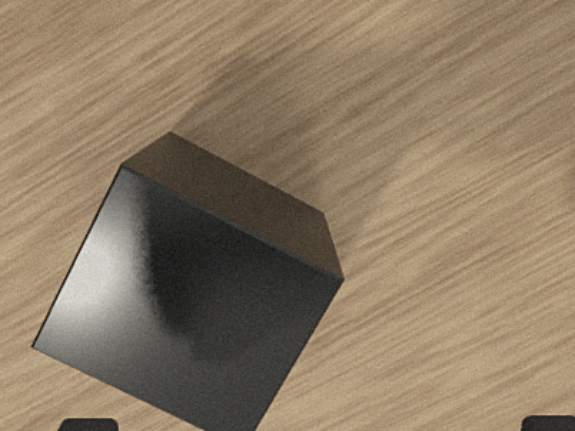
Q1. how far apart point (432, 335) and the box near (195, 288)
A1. Estimated: 0.115 m.

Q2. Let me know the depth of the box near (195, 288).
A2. It's 0.156 m away.

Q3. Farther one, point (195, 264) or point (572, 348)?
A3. Point (572, 348) lies farther out.

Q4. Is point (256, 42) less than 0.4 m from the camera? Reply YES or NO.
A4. YES

